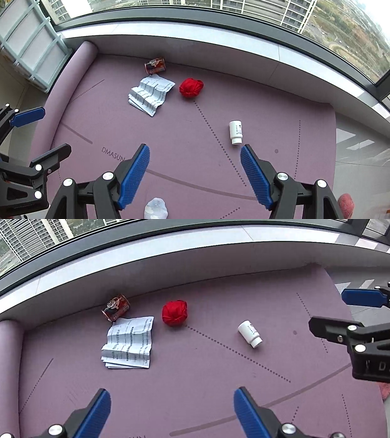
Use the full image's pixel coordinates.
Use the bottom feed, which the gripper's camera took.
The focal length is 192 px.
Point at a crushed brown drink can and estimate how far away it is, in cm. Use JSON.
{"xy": [116, 307], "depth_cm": 62.1}
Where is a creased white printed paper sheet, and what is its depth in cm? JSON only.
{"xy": [129, 343], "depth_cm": 61.9}
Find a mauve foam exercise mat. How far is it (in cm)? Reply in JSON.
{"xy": [158, 389], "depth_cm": 55.7}
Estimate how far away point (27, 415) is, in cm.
53.7
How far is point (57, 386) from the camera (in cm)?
58.0
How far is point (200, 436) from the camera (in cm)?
48.9
